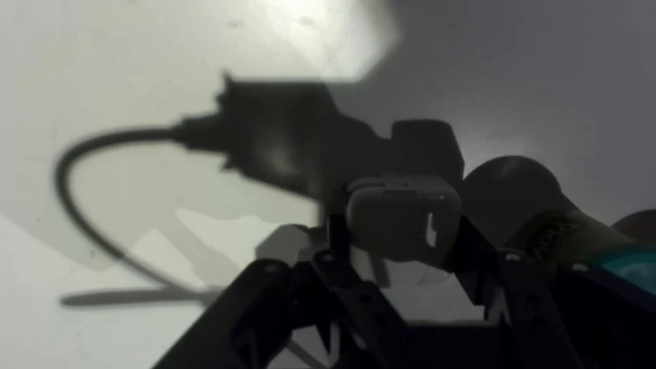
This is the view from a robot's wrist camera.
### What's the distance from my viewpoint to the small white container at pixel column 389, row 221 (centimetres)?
14.7 centimetres

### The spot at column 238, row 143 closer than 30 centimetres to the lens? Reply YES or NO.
YES

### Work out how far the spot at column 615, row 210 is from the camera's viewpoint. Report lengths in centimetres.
17.9 centimetres

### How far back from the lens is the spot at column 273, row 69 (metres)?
0.156 metres

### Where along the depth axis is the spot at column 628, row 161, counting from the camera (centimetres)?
17.1 centimetres

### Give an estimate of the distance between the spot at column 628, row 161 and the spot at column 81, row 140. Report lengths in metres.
0.243 metres

